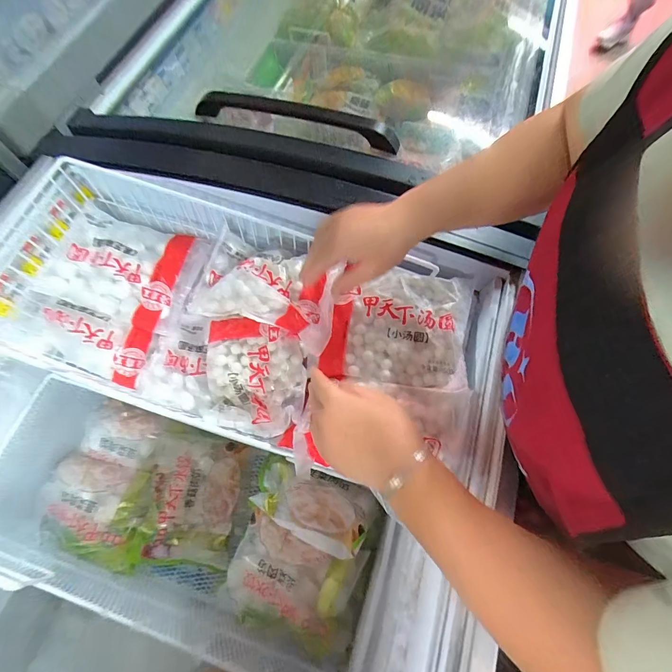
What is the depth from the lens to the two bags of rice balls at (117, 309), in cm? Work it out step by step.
Opposite edges: (144, 226), (68, 362)
Actual size across the line of sight ~ 24.5 cm
Size in pixels = sqrt((144 - 68)**2 + (362 - 226)**2) = 156 px
Focal length ~ 360 px
Depth = focal length * actual size / size in pixels = 360 * 24.5 / 156 = 56.5 cm
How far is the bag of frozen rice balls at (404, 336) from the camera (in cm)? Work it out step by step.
Opposite edges: (320, 355), (463, 355)
Actual size across the line of sight ~ 18.8 cm
Size in pixels = 463 - 320 = 143 px
Depth = focal length * actual size / size in pixels = 360 * 18.8 / 143 = 47.3 cm
